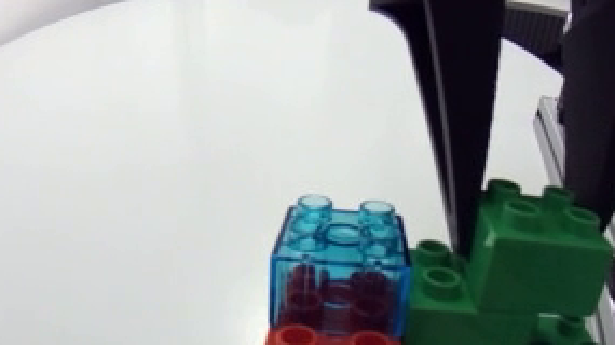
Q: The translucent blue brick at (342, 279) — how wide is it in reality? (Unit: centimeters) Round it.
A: 3 centimeters
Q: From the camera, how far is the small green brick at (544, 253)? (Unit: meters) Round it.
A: 0.10 meters
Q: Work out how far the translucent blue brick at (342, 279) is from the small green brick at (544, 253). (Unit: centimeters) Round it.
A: 5 centimeters
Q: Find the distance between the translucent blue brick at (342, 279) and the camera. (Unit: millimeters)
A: 110 millimeters
